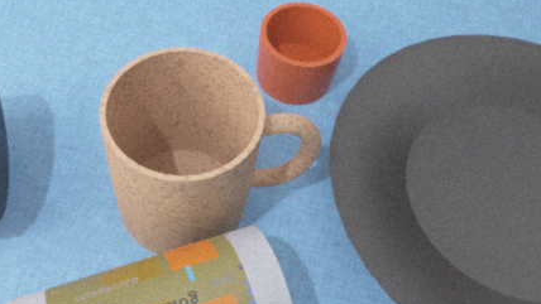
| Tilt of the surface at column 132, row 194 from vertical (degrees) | 1 |
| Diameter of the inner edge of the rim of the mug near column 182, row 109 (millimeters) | 68 |
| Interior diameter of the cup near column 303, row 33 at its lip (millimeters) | 45 |
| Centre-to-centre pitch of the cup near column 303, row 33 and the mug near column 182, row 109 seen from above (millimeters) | 116 |
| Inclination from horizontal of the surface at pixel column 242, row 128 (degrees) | 89 |
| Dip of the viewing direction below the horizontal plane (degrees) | 57 |
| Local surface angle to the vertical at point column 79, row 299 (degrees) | 65 |
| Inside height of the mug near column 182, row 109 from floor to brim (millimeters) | 85 |
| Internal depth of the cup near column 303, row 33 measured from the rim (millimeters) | 33 |
